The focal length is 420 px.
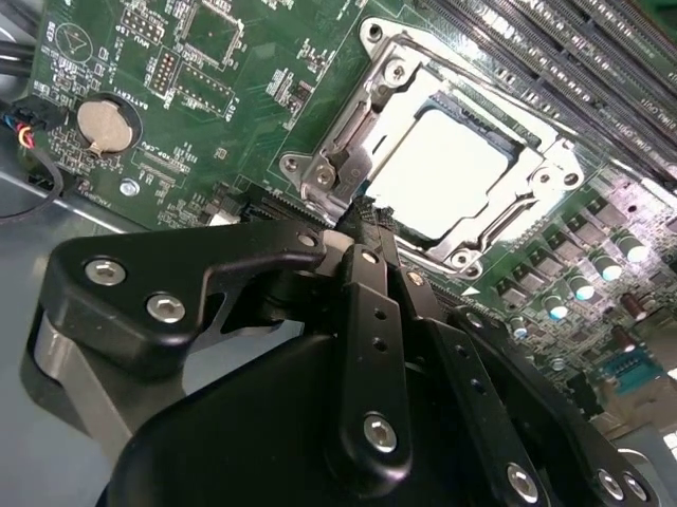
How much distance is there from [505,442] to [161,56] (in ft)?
0.501

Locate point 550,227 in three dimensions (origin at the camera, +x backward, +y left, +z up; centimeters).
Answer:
(-17.6, -9.0, 1.0)

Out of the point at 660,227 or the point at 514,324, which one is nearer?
the point at 660,227

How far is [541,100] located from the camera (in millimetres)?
145

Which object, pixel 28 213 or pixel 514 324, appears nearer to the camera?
pixel 28 213

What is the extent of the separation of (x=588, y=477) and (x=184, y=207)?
6.42 inches

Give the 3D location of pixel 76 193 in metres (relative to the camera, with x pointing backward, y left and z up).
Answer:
(-0.178, 0.111, 0.025)

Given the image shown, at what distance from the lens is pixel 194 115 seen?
0.155 meters

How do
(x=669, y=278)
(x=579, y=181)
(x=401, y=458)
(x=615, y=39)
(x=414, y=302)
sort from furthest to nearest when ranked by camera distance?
(x=669, y=278) > (x=579, y=181) > (x=615, y=39) > (x=414, y=302) > (x=401, y=458)

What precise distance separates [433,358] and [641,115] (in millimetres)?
124

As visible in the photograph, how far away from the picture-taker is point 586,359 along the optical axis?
0.222 metres

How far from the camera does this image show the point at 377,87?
0.141 meters

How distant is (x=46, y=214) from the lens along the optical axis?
165 millimetres

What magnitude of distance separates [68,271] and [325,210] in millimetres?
115

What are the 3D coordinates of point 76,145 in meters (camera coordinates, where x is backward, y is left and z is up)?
(-0.164, 0.103, 0.042)

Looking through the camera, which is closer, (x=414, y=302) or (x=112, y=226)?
(x=414, y=302)

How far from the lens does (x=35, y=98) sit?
0.152m

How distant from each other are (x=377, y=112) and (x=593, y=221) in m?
0.101

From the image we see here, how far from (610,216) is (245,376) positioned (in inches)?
6.26

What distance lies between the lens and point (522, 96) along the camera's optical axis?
5.68 inches

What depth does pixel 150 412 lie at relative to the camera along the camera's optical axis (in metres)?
0.064

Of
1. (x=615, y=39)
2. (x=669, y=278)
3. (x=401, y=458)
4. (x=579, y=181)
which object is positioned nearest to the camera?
(x=401, y=458)

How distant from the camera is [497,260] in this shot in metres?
0.187
